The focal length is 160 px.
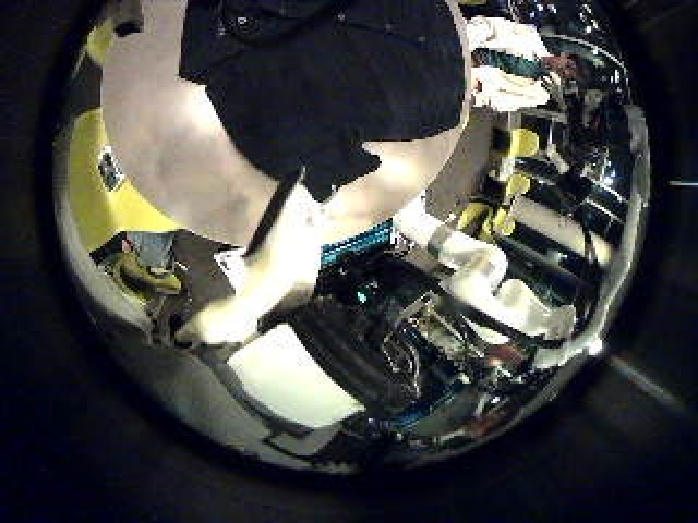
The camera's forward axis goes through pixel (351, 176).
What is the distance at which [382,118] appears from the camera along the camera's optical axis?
0.927ft

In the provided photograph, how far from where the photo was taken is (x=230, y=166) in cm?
19.7

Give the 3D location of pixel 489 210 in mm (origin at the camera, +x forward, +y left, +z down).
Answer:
(2084, -2176, 535)

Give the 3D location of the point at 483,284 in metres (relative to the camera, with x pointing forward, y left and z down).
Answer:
(0.216, -0.246, 0.202)

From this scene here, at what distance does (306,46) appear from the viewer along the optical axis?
0.189 m

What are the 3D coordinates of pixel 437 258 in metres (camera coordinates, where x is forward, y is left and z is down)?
(0.366, -0.219, 0.210)

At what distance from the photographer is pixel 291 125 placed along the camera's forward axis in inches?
8.52

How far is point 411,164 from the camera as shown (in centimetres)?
35.9

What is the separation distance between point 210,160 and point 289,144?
11.5cm

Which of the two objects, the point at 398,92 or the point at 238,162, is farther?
the point at 398,92

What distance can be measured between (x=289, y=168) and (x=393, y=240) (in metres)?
0.416

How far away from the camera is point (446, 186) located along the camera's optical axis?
1.822 m

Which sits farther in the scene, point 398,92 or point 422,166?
point 422,166

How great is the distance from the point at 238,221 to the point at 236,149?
112 mm

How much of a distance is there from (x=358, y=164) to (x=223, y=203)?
0.712 feet

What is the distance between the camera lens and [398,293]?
0.363 m

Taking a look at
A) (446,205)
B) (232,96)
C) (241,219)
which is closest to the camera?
(232,96)

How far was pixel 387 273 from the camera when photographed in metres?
0.440

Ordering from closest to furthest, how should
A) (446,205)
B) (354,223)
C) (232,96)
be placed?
(232,96) < (354,223) < (446,205)

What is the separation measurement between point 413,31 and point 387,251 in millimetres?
600

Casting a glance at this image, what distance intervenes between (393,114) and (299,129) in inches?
6.81

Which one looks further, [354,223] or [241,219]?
[354,223]

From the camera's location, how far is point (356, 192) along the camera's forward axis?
311mm
